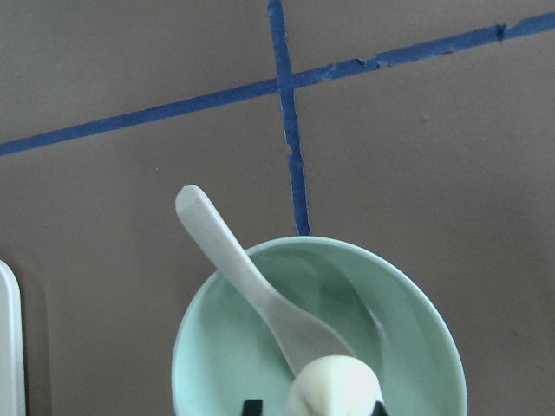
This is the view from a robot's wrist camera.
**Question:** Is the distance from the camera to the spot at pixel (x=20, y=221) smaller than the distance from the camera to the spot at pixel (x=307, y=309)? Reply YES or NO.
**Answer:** NO

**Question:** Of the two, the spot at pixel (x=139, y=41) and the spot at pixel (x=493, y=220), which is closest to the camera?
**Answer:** The spot at pixel (x=493, y=220) is nearer the lens.

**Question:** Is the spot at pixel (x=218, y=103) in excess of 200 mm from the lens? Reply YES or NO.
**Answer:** YES

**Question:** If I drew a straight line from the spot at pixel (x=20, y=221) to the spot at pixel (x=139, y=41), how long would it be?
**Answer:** roughly 167 mm

